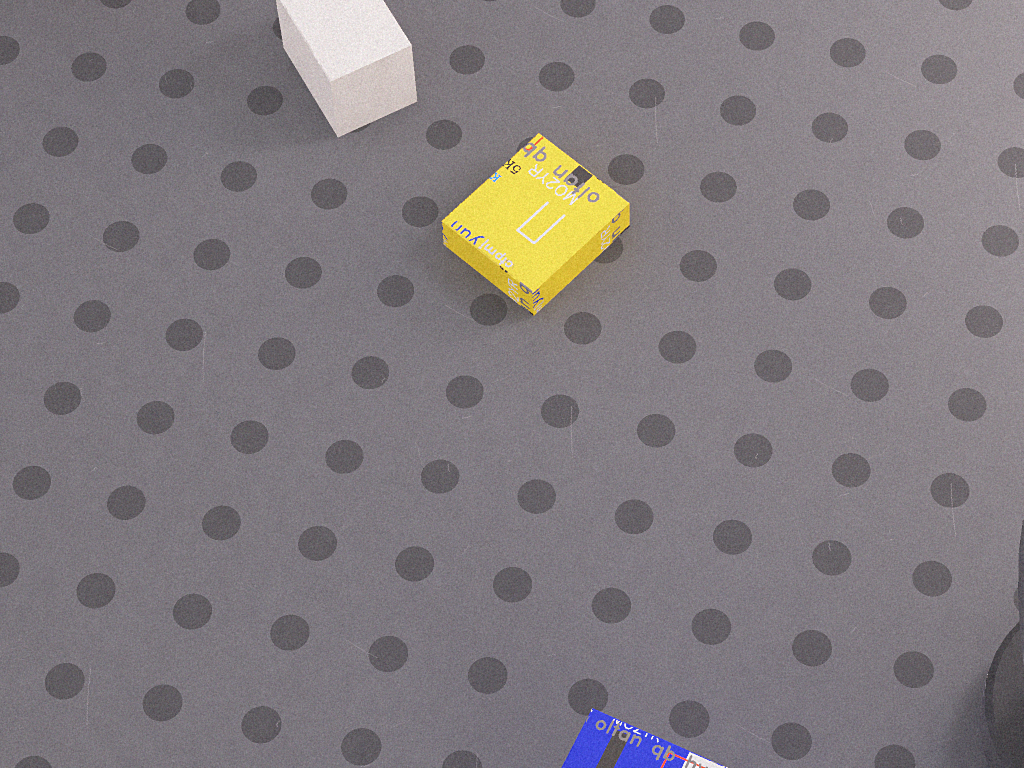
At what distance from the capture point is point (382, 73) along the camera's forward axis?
6.064 ft

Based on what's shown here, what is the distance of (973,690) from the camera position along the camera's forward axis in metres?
1.690

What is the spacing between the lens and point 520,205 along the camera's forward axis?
182.0 cm

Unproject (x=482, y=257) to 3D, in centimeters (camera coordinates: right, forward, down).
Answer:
(-1.7, 180.9, -7.4)

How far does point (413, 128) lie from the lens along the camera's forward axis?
1882mm

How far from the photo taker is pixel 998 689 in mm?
1652

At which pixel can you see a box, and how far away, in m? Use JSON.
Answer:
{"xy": [349, 58], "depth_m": 1.835}

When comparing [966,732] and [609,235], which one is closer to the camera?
[966,732]

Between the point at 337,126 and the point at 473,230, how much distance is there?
4.76 inches

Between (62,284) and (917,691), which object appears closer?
(917,691)

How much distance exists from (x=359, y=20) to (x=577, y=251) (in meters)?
0.196

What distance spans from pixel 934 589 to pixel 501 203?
34.3 centimetres

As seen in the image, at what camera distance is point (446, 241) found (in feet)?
6.016

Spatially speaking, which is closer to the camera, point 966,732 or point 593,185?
point 966,732

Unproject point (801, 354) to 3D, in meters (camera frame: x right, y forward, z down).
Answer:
(0.169, 1.797, -0.017)

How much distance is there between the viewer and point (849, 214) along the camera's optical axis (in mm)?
1843

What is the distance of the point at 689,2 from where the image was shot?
1.922m

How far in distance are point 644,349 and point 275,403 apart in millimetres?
218
